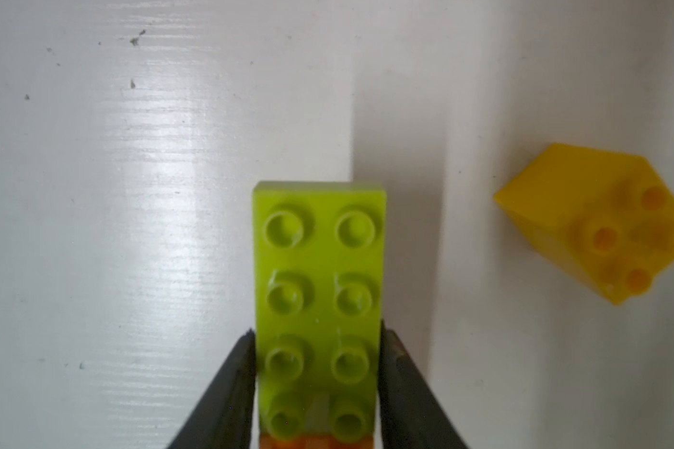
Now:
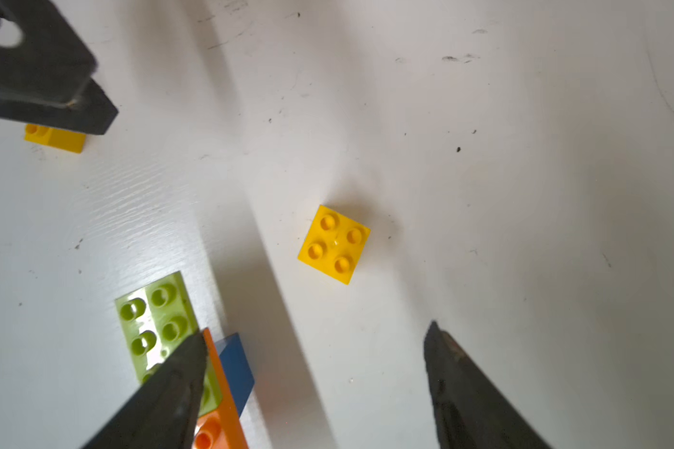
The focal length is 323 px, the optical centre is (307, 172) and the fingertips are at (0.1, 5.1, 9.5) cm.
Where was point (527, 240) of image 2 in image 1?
out of view
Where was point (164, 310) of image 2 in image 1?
[355, 258]
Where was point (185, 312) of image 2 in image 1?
[378, 279]
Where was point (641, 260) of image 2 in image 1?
out of view
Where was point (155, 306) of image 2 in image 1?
[340, 245]
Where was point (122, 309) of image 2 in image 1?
[271, 221]
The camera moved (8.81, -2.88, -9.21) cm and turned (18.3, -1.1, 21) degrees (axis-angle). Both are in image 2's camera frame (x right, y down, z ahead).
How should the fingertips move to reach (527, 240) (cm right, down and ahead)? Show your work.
Match in image 1: out of view, so can't triangulate
Estimated depth ≈ 22.1 cm
Right of the camera ≈ 15.0 cm
Down from the camera ≈ 4.4 cm
From the fingertips = (right, down, depth) - fingertips = (15.0, 4.4, 22.1) - (0.1, 5.1, 9.5) = (14.9, -0.7, 12.6) cm
Would the fingertips close on that exact spot? no
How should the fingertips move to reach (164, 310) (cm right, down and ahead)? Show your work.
Match in image 1: (355, 258)
Lens distortion: small
Without the rotation = (355, 258) rotated by (-18.3, 1.1, -21) degrees = (421, 352)
Shift in x = 421 - 164 = 257 px
Pixels from centre = 421 - 307 = 114 px
Depth = (focal length · move right - pixels from centre · move ahead) / shift = (323 · 8.81 - 114 · (-9.21)) / 257 = (2845.63 - (-1049.94)) / 257 = 3895.57 / 257 = 15.2 cm
Right of the camera ≈ -6.8 cm
Down from the camera ≈ 6.1 cm
From the fingertips = (right, down, depth) - fingertips = (-6.8, 6.1, 15.2) - (0.1, 5.1, 9.5) = (-6.9, 1.0, 5.7) cm
Would the fingertips close on that exact spot? no
